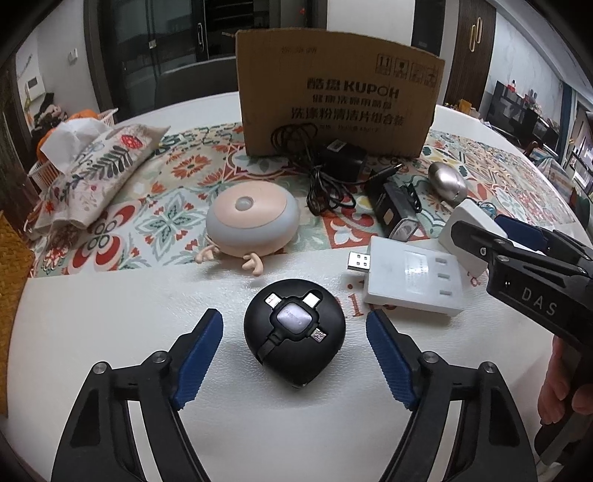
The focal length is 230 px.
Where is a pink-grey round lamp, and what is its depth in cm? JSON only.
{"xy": [252, 221], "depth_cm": 14.6}
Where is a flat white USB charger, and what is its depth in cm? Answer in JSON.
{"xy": [411, 278], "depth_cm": 13.4}
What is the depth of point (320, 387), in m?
0.111
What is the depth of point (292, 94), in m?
0.185
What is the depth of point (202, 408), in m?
0.100
